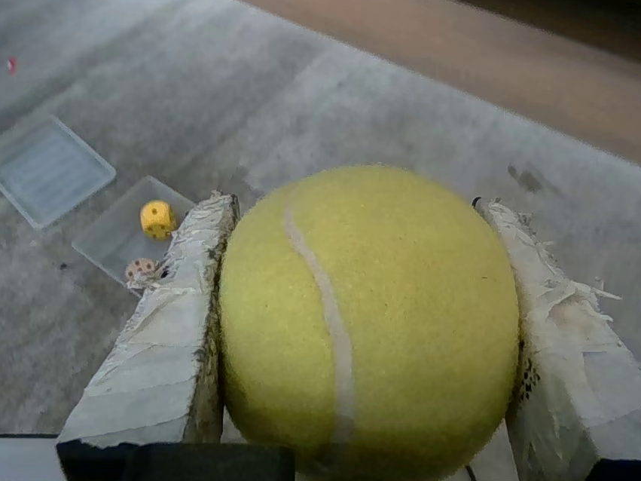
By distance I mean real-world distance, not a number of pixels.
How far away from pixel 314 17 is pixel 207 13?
289 mm

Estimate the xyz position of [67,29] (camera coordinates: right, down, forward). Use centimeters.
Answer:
(-67.6, -56.1, 127.2)

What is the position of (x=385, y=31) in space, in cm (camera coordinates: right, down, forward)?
(16.0, -52.2, 120.9)

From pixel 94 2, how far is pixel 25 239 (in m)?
0.81

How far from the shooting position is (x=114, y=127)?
1044 mm

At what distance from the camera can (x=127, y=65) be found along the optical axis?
3.837 ft

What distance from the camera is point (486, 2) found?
1.26 m

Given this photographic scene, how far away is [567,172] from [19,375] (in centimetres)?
101.5

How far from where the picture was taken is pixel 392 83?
109.0cm

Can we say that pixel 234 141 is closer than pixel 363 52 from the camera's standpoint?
Yes

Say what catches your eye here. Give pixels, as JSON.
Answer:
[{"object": "tennis ball", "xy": [364, 323]}]

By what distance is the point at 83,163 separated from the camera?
0.98m

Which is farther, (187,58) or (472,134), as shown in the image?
(187,58)

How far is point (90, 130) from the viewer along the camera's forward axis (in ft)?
3.43

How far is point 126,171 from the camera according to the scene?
97.0 centimetres

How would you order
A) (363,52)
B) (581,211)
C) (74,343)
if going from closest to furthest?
(74,343), (581,211), (363,52)

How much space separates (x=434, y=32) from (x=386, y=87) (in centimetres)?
25.3

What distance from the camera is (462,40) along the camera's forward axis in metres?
1.18
